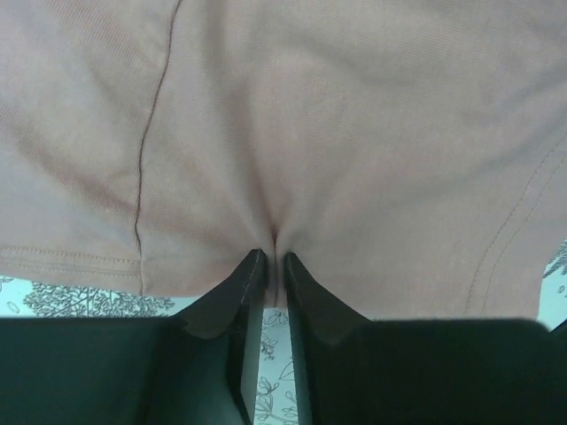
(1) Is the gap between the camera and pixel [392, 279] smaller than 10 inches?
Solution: Yes
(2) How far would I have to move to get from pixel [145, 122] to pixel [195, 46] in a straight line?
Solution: 1.3 inches
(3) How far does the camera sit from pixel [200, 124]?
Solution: 5.0 inches
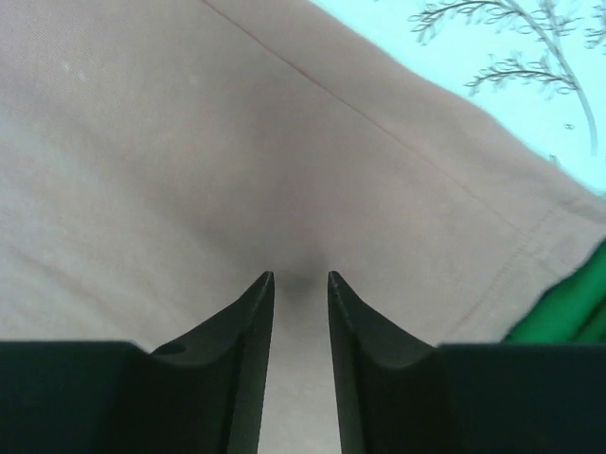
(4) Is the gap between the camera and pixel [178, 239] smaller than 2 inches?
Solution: No
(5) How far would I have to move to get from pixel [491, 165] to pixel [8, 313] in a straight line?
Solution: 8.5 inches
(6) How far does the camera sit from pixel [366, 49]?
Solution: 5.3 inches
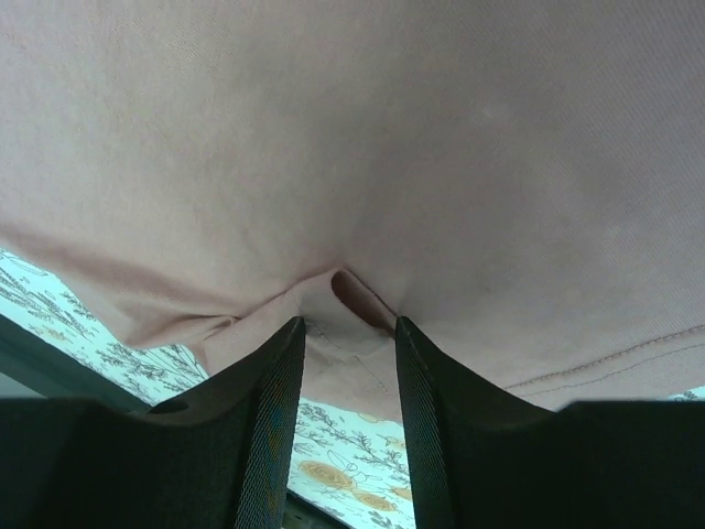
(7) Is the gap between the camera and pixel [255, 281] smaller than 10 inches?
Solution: Yes
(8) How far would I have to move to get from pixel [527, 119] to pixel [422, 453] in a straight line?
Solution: 2.9 inches
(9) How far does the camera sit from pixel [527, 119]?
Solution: 3.7 inches
